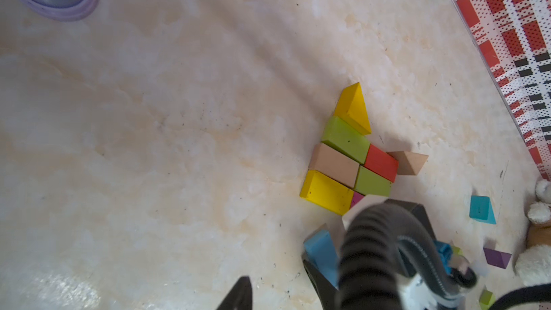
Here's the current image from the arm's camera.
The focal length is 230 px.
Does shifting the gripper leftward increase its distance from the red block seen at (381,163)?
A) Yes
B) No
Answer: A
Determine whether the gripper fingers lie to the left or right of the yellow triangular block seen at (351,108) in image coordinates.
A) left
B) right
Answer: A
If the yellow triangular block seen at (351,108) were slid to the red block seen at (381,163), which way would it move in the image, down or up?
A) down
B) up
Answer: A
